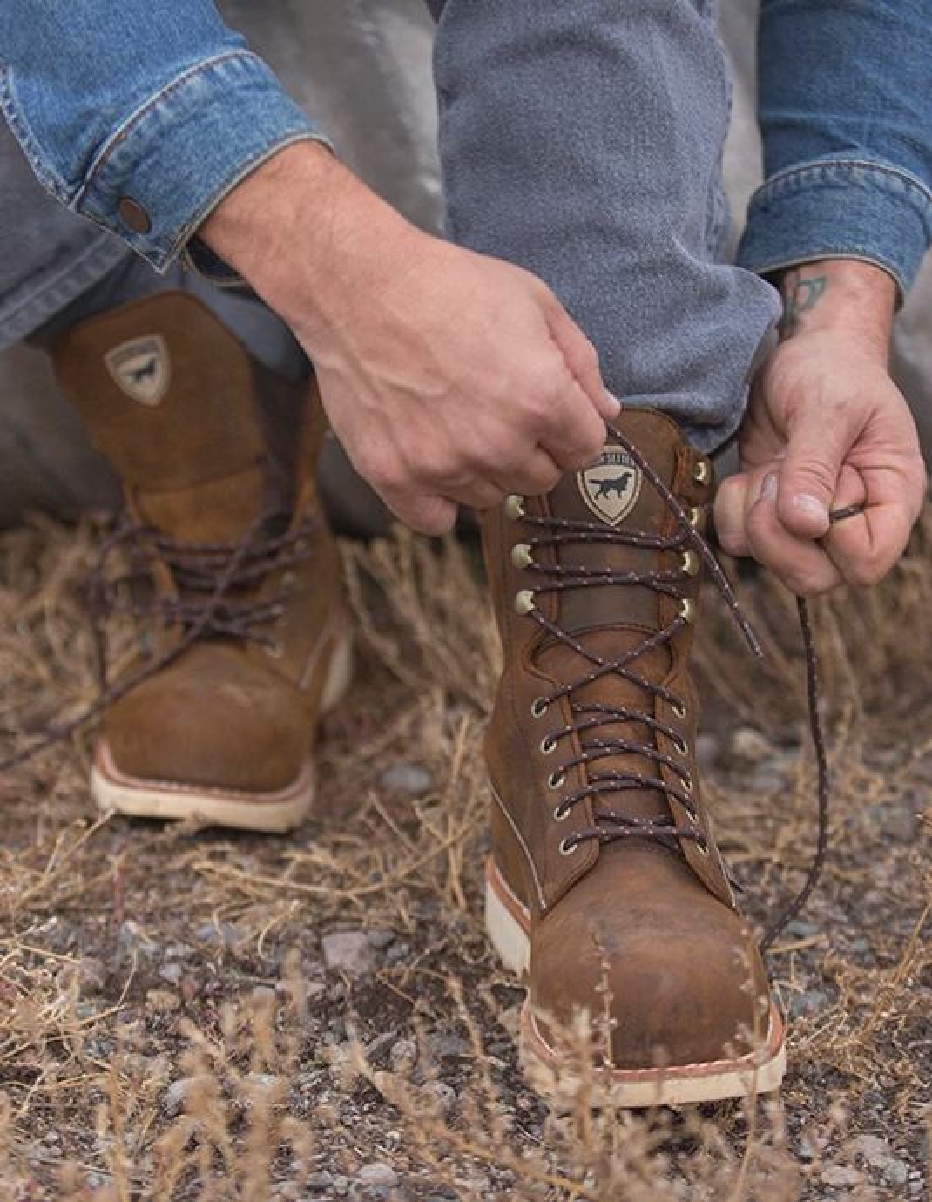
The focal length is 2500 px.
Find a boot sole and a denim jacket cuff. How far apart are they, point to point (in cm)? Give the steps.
Boot sole: pixel (619, 1080), depth ≈ 105.5 cm
Denim jacket cuff: pixel (189, 152), depth ≈ 107.4 cm
Gap across the image ≈ 43.6 cm
Depth gap = 107.4 - 105.5 = 1.9 cm
Distance = √(gap across the image² + depth gap²) = √(43.6² + 1.9²) = 43.6 cm
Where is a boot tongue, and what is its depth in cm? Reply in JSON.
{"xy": [617, 605], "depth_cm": 119.3}
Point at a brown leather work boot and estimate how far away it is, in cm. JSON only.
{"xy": [615, 786], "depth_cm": 115.3}
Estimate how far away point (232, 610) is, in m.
1.44
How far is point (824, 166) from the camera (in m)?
1.32
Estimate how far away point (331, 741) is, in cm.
154.4
